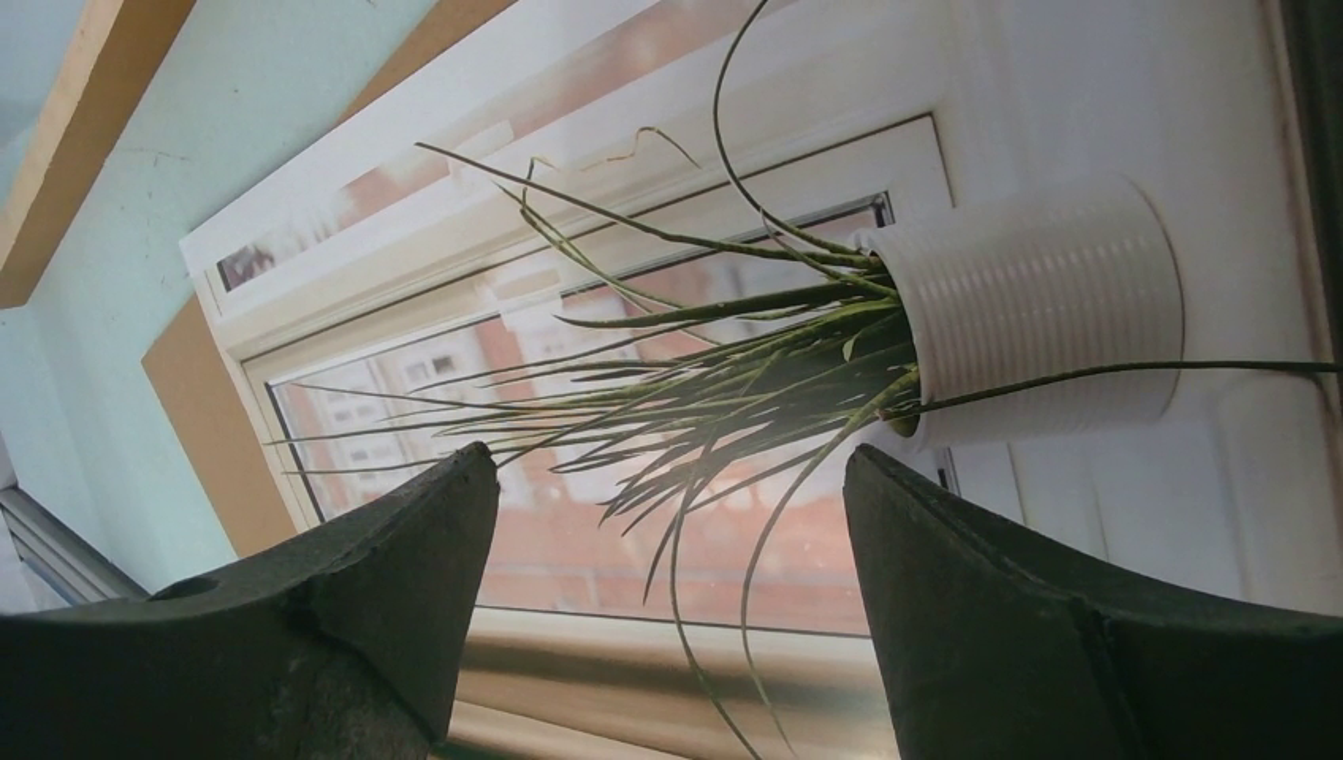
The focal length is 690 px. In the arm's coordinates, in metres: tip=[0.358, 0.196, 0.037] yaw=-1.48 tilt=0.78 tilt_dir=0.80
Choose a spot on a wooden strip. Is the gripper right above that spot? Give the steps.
Wooden strip: at (124, 38)
Where the gripper would land: (728, 418)
Error right in the image ≈ -0.236 m
Error up in the image ≈ 0.101 m
Image right, in the arm's axes = (cos(yaw), sin(yaw)) = (cos(-1.48), sin(-1.48)) = (0.091, -0.996)
Image up, in the arm's axes = (-sin(yaw), cos(yaw)) = (0.996, 0.091)
Move = error right * image right + error up * image up = -0.236 * (0.091, -0.996) + 0.101 * (0.996, 0.091) = (0.079, 0.244) m
New position = tip + move = (0.358, 0.196) + (0.079, 0.244) = (0.437, 0.440) m
Length of the move = sqrt(0.079^2 + 0.244^2) = 0.256 m
Lined up (within 0.02 m)? 0.256 >= 0.02, so no
